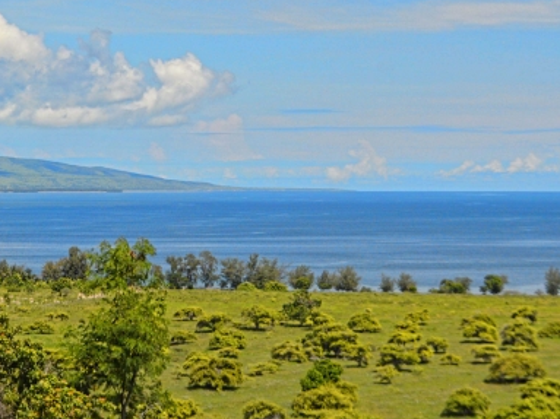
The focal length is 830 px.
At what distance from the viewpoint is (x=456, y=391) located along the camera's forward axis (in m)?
40.9

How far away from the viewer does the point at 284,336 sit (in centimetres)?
6883

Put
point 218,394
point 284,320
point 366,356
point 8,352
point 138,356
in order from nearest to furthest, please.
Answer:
point 8,352
point 138,356
point 218,394
point 366,356
point 284,320

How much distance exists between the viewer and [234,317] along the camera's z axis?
7978cm

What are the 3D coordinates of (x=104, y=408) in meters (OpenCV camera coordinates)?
(-4.13, 4.68, 19.37)

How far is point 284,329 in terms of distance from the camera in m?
73.4

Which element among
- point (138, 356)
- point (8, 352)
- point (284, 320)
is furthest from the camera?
point (284, 320)

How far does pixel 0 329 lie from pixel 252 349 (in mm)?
44853

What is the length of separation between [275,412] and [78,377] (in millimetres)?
14404

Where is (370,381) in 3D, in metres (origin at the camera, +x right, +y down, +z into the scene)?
(5.28, 10.12, 49.11)

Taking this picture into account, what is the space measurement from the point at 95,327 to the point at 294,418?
1531cm

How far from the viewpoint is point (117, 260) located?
93.0 ft

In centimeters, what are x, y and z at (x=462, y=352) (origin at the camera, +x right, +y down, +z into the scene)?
(1275, 1005, 5898)

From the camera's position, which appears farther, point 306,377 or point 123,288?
point 306,377

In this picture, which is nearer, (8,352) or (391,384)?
(8,352)

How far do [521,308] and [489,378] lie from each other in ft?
99.6

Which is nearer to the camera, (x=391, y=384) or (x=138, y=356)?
(x=138, y=356)

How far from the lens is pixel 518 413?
96.2ft

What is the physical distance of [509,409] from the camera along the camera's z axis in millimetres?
30536

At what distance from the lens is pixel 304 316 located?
76.9 metres

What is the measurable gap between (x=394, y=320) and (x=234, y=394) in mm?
33330

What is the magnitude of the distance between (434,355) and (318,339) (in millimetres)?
8499

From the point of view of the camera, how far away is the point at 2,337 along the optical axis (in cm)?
1749
